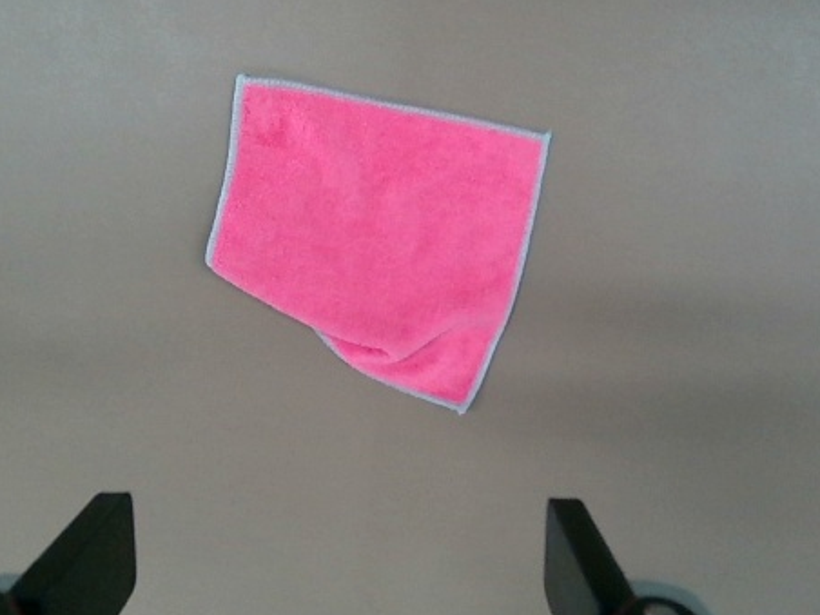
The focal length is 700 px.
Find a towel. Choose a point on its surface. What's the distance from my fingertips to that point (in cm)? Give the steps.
Where the fingertips would meet: pixel (346, 512), depth: about 16.4 cm
Towel: pixel (374, 218), depth: about 54.7 cm
Ahead = object depth - fingertip depth = 54.7 - 16.4 = 38.3 cm
Right of the fingertips: about -0.3 cm
Down from the fingertips: about -8.9 cm
Total distance = sqrt(ahead^2 + right^2 + down^2) = sqrt(38.3^2 + (-0.3)^2 + (-8.9)^2) = 39.3 cm
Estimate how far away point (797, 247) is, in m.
0.544
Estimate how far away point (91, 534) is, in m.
0.129
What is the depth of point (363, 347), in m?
0.566
